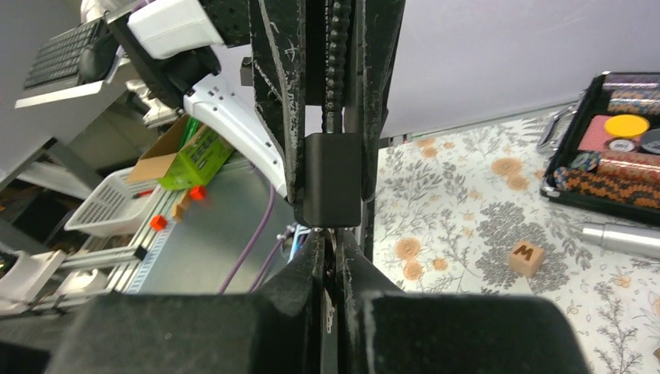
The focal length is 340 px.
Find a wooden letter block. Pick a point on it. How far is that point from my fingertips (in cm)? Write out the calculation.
Where the fingertips would meet: pixel (331, 232), depth ≈ 14.9 cm
Wooden letter block: pixel (525, 256), depth ≈ 41.3 cm
Forward = object depth − fingertip depth = 41.3 − 14.9 = 26.4 cm
Right of the fingertips ≈ 23.8 cm
Down from the fingertips ≈ 6.3 cm
Distance = √(forward² + right² + down²) = √(26.4² + 23.8² + 6.3²) = 36.1 cm
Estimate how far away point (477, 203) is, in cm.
52.9
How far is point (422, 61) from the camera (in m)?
0.666
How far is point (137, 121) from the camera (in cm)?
276.7
